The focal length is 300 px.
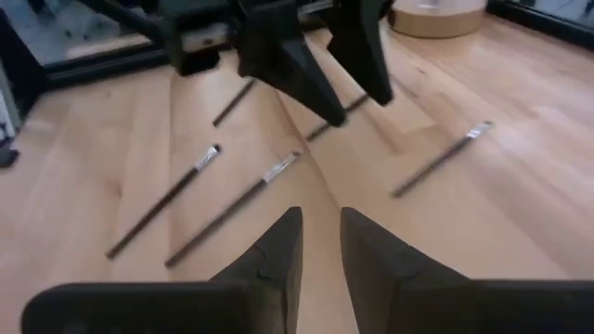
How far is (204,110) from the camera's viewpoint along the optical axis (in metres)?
0.370

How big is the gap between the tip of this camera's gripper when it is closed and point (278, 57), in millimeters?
115

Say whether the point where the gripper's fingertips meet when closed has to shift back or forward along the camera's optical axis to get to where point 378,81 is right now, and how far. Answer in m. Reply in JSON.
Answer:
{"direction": "forward", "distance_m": 0.085}

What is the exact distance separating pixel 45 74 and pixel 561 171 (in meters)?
0.643

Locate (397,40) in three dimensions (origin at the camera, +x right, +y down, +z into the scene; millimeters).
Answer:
(156, -192, 452)

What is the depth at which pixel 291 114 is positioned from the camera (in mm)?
344

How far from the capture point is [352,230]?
0.299 feet

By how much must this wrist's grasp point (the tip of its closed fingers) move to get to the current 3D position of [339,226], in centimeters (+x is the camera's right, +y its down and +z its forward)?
(2.4, 2.7, 12.3)

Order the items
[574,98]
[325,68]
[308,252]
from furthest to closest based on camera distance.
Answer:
[325,68] > [574,98] > [308,252]

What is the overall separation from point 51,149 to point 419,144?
0.405 meters

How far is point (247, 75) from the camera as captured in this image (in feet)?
0.686

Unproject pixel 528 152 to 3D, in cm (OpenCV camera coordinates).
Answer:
(20.8, -1.4, 26.5)

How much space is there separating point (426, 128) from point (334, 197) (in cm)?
12.8

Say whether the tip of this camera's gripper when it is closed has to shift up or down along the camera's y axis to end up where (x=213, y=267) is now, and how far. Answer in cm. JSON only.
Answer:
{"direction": "down", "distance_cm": 5.4}

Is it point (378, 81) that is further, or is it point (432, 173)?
point (432, 173)

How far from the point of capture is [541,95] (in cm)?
32.1

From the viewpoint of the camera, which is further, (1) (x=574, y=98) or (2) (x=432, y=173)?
(1) (x=574, y=98)

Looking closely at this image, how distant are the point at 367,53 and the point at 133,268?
227mm

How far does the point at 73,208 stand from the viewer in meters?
0.276

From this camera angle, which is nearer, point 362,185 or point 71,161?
point 362,185

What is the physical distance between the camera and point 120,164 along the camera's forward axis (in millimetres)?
314

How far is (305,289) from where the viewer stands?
0.200m

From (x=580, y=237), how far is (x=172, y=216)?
30.5 centimetres

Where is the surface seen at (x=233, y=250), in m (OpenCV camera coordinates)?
(-0.046, 0.062, 0.227)

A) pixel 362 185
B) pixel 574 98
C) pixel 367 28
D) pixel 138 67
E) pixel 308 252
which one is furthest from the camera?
pixel 138 67

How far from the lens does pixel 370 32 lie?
0.193 meters

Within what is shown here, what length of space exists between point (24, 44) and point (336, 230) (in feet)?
1.634
